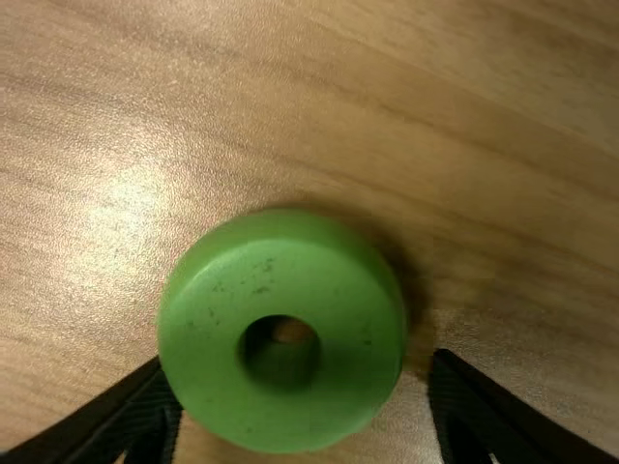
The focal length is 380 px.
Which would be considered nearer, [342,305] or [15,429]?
[342,305]

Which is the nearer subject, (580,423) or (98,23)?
(98,23)

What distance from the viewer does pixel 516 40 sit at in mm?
77

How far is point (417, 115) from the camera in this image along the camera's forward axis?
3.18 inches

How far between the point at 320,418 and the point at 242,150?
0.06 metres

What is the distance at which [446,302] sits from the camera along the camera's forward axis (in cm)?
9.1

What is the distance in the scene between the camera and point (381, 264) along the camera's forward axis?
0.252 ft

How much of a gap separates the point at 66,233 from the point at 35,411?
0.05 m

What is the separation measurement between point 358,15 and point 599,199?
68mm

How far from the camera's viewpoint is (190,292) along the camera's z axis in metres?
0.07

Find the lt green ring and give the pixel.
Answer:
[281,411]

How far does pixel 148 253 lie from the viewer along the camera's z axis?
8.9 cm

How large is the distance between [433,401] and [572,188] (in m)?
0.06

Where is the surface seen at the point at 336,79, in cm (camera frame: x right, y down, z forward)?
(0.7, -3.3, 7.9)

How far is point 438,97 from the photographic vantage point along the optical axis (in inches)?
3.15

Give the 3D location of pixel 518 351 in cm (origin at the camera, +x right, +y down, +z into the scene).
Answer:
(5.5, 3.0, 9.4)

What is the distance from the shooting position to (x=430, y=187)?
0.278ft

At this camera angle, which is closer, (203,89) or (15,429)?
(203,89)
